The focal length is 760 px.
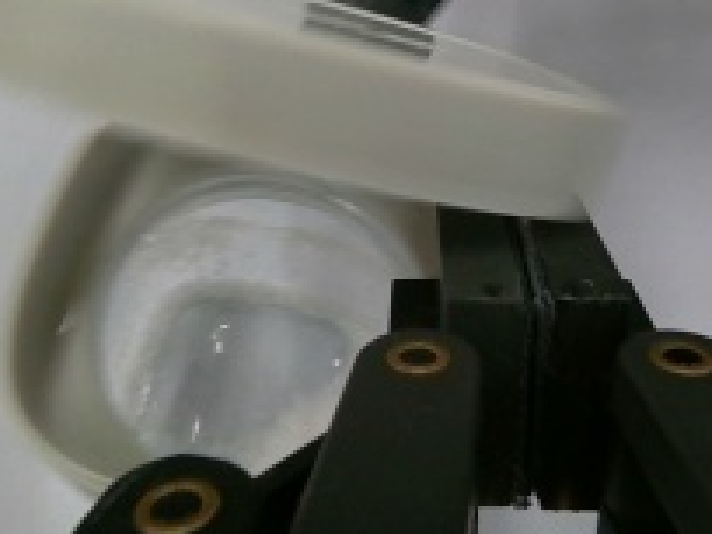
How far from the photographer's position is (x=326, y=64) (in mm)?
81

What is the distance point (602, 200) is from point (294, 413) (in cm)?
12.9

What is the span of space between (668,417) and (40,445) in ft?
0.277

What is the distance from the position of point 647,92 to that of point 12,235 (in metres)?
0.225

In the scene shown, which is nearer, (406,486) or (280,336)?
(406,486)

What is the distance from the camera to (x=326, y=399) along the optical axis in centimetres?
22.2

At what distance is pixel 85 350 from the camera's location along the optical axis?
0.434ft

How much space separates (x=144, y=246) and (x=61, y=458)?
51 mm

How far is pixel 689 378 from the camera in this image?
7.0 centimetres

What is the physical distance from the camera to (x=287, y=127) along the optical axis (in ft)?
0.278

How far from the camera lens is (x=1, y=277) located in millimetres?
223

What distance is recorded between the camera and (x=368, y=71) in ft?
0.267

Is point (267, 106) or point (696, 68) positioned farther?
point (696, 68)

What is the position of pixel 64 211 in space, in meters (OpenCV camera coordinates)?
(-0.047, -0.009, 0.127)

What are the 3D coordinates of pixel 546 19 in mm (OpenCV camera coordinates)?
(75, -97, 286)

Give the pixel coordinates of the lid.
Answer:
(280, 71)

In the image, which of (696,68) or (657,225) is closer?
(657,225)

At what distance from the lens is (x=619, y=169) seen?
26.6 cm
